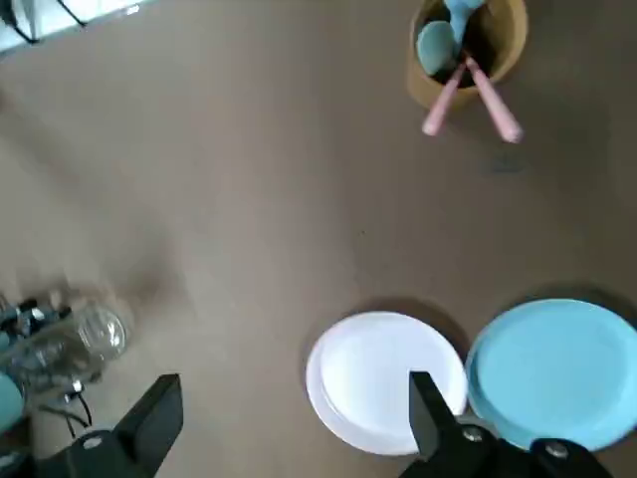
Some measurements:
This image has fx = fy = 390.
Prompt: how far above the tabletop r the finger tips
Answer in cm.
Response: About 29.6 cm

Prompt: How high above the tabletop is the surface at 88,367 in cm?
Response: About 2.2 cm

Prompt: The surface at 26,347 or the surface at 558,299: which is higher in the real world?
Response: The surface at 26,347

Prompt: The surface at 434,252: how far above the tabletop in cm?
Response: About 0.0 cm

